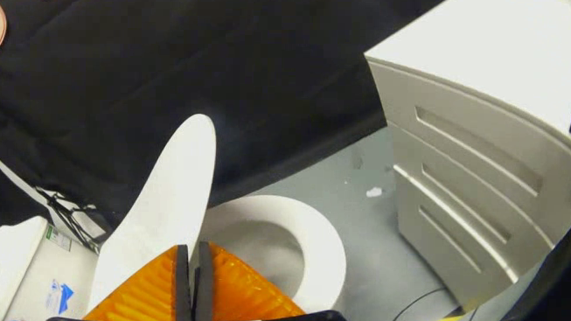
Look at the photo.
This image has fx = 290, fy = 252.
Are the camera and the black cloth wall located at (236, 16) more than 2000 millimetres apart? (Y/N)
N
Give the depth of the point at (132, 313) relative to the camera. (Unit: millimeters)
Approximately 78 millimetres
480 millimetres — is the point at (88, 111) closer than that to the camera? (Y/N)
N
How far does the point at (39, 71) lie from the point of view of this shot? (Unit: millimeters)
Approximately 682 millimetres
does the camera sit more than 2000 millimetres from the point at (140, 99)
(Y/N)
N
